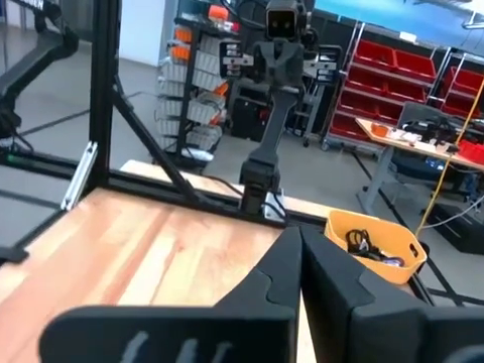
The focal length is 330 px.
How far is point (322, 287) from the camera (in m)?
0.075
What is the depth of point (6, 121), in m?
0.696
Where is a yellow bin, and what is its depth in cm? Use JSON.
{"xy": [392, 237], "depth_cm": 74.3}
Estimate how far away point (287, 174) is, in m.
3.355
